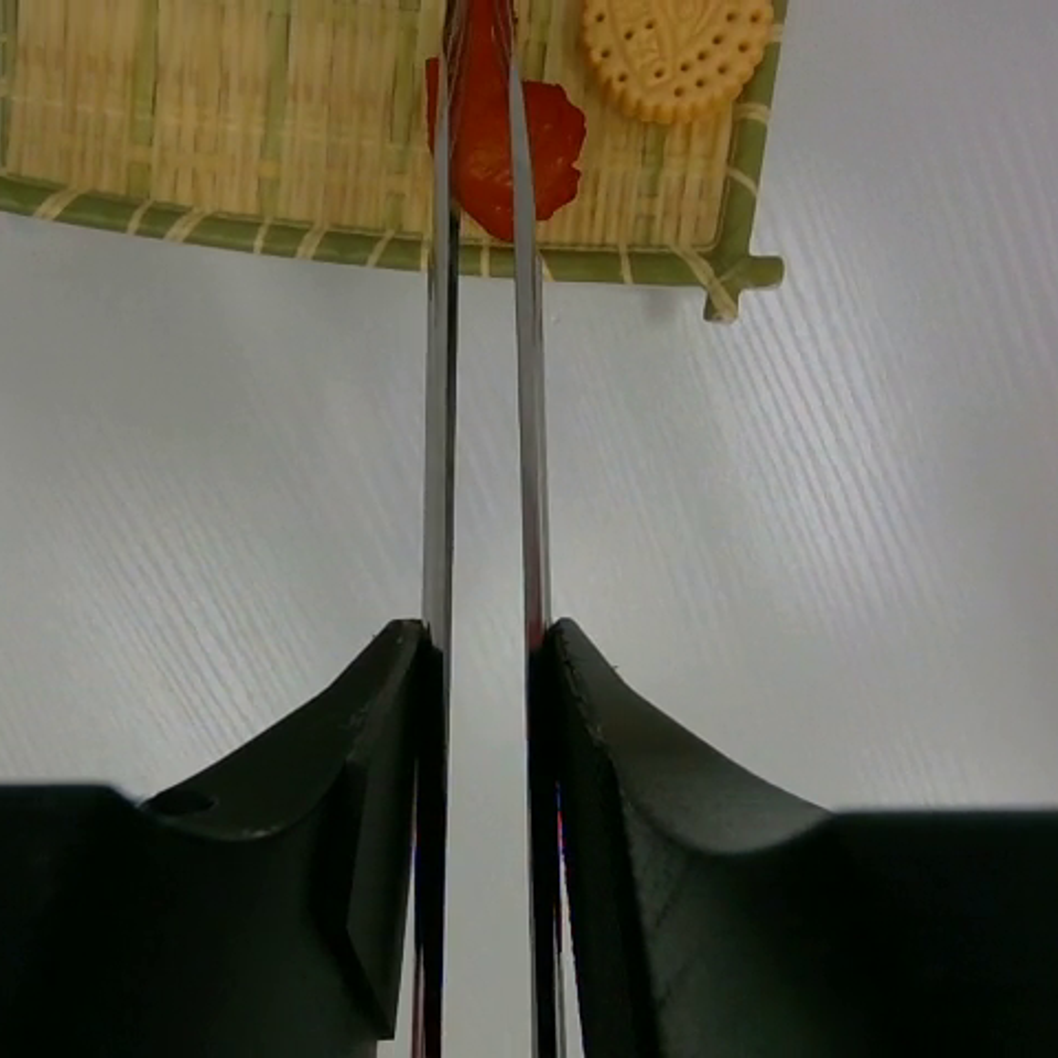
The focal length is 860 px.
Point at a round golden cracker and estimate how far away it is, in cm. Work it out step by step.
Pixel: (673, 60)
Endpoints: (587, 61), (759, 61)
Span in the image = 759 - 587 = 172 px
Real span: about 4.3 cm
Distance = focal length * real span / span in the image = 860 * 4.3 / 172 = 21.5 cm
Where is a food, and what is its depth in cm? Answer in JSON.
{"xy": [565, 122], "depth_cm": 22.0}
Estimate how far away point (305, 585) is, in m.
0.270
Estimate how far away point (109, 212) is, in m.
0.227
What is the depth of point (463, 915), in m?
0.301
